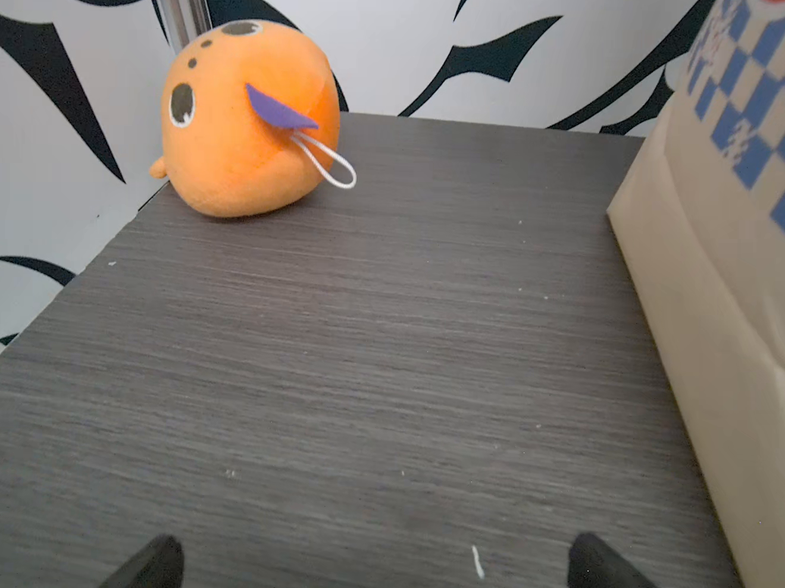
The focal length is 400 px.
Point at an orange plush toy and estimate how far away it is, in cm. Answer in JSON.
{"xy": [248, 122], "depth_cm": 21.4}
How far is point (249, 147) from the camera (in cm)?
21.9
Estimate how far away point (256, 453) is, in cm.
17.0
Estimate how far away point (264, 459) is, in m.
0.169
